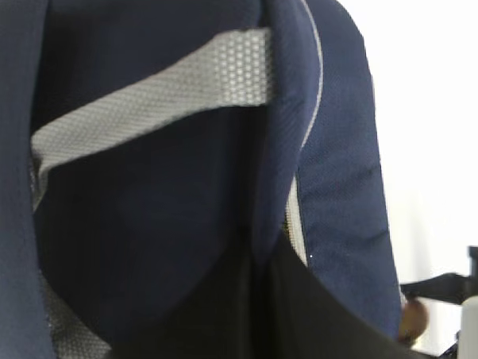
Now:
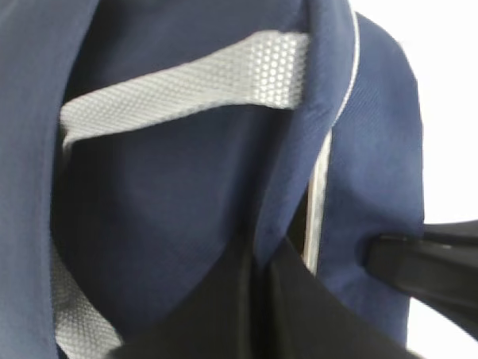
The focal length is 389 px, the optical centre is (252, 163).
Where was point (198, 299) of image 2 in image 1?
on the gripper
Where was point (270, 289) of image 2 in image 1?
on the gripper
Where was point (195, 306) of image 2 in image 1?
on the gripper
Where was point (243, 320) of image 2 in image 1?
on the gripper
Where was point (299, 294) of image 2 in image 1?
on the gripper
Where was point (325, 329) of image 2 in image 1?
on the gripper
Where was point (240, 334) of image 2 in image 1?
on the gripper
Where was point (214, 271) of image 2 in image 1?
on the gripper
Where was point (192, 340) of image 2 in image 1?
on the gripper
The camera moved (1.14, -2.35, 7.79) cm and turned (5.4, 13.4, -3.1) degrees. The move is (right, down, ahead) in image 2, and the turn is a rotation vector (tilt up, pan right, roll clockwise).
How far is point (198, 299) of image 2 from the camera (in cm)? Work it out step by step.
Same point in image 1: it moves with the camera, so can't triangulate
Estimated depth ≈ 7.7 cm
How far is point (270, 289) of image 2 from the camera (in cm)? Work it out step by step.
Same point in image 1: it moves with the camera, so can't triangulate
Estimated depth ≈ 8.9 cm
